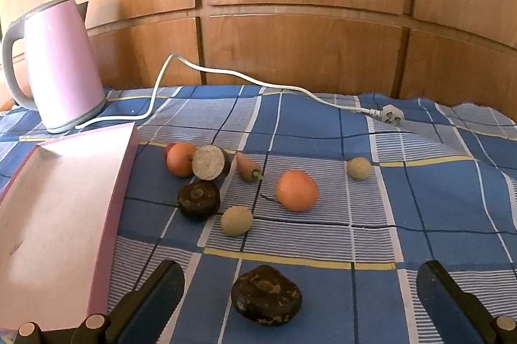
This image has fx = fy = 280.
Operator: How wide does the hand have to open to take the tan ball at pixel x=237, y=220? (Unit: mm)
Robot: 29 millimetres
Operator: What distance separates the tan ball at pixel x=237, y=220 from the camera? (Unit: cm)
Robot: 23.8 centimetres
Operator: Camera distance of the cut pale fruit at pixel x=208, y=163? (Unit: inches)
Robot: 10.5 inches
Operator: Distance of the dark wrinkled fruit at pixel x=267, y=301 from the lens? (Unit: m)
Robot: 0.168 metres
